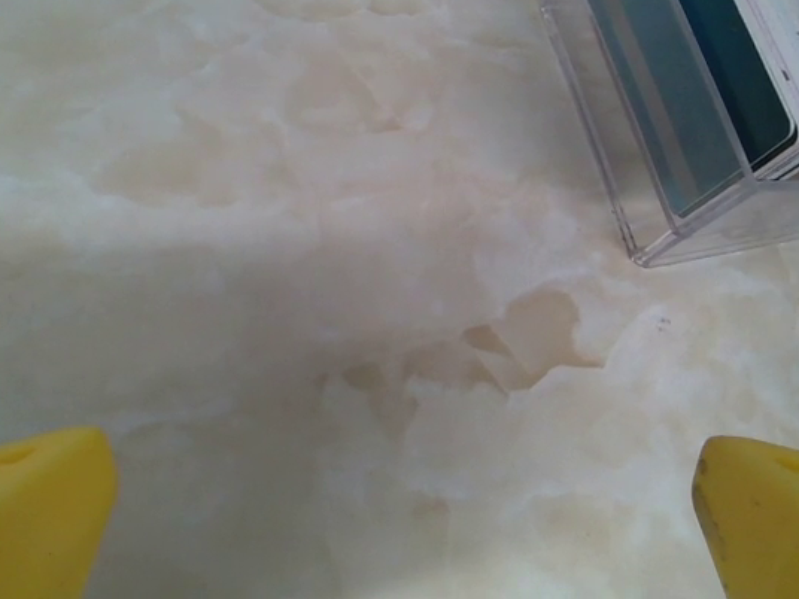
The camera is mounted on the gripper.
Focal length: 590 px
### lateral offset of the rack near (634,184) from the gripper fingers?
Right by 7.8 centimetres

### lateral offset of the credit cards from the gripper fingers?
Right by 7.1 centimetres

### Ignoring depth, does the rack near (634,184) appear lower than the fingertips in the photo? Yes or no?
No

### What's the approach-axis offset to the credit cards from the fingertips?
7.4 centimetres

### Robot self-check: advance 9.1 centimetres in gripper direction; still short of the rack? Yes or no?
Yes

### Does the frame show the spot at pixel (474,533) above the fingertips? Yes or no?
No

